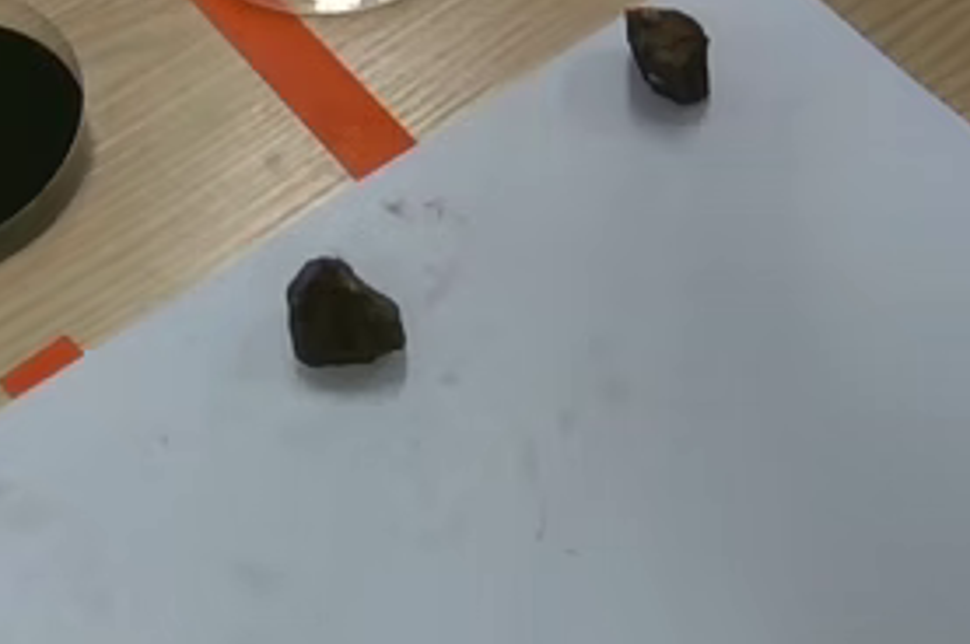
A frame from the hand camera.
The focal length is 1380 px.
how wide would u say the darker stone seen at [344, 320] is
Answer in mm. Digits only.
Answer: 25
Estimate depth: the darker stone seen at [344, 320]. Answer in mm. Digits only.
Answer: 315
